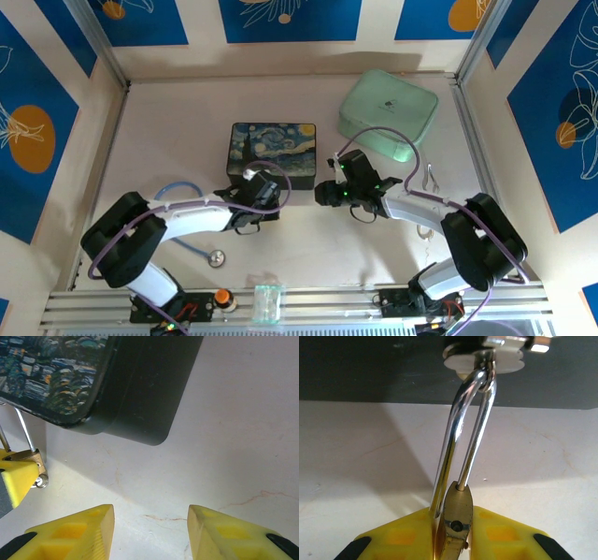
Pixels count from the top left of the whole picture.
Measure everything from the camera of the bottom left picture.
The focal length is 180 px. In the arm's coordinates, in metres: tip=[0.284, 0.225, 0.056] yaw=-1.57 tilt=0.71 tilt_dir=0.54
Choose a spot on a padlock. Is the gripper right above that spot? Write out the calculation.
Padlock: pixel (29, 456)
Where the gripper would land: (175, 501)
Gap right in the picture ~ -0.143 m
Gap up in the picture ~ 0.035 m
Picture right, in the arm's axes = (cos(yaw), sin(yaw)) = (cos(-1.57), sin(-1.57)) = (0.001, -1.000)
Picture up, in the arm's axes = (-sin(yaw), cos(yaw)) = (1.000, 0.001)
Move = gap right * picture right + gap up * picture up = -0.143 * (0.001, -1.000) + 0.035 * (1.000, 0.001) = (0.035, 0.143) m
Target = tip + move = (0.284, 0.225) + (0.035, 0.143) = (0.319, 0.368) m
Length of the move = sqrt(0.035**2 + 0.143**2) = 0.147 m
Lined up (within 0.02 m)? 0.147 >= 0.02, so no
